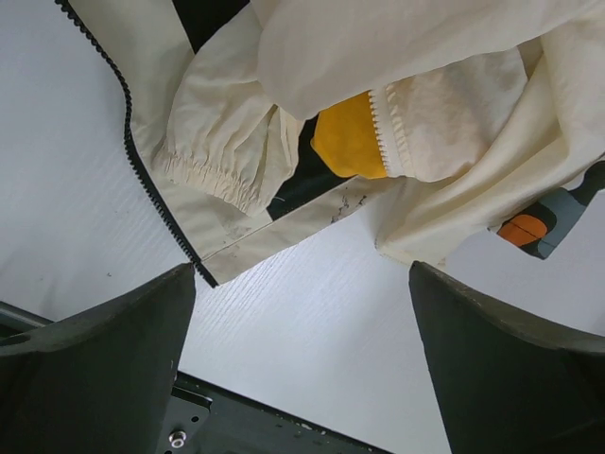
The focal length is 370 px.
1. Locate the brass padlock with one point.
This image doesn't seem to have a brass padlock in it.
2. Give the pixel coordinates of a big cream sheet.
425,57
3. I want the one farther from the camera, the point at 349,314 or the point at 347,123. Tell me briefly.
Farther: the point at 349,314
